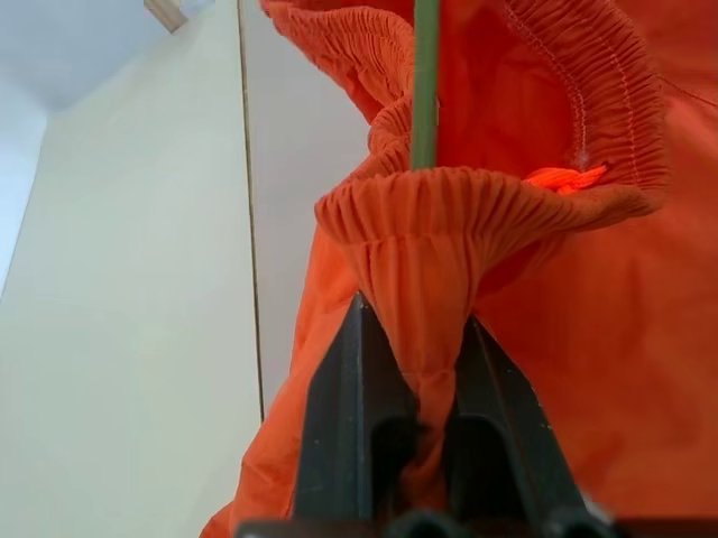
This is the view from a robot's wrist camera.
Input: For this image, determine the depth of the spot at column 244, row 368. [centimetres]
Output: 34.5cm
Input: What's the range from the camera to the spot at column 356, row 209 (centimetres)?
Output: 6.3cm
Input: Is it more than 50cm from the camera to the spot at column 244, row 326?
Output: no
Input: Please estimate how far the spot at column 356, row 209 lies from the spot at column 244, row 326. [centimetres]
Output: 31.8cm
